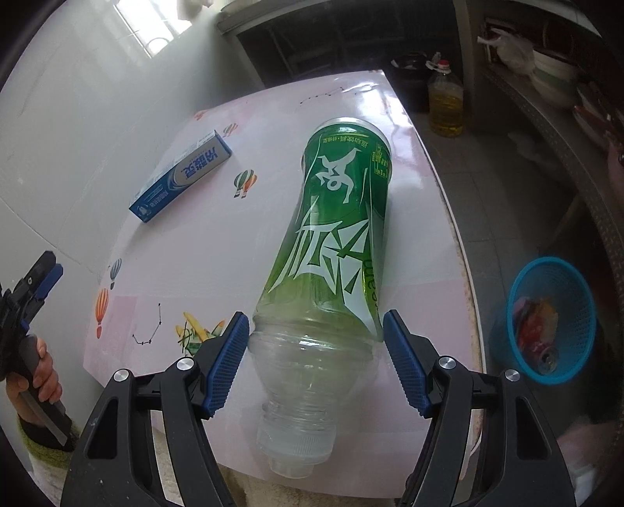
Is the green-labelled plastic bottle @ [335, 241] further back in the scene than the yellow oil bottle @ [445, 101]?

no

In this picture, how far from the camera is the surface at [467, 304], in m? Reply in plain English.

The range from the camera to the surface at [467, 304] is 0.151 m.

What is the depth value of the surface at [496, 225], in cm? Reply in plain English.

Along the camera's viewing axis, the surface at [496, 225] is 58.0 cm out.

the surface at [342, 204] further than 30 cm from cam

no

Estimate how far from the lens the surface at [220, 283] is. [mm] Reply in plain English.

The camera sees the surface at [220, 283] at a depth of 210 mm.

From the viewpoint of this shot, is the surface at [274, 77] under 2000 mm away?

yes

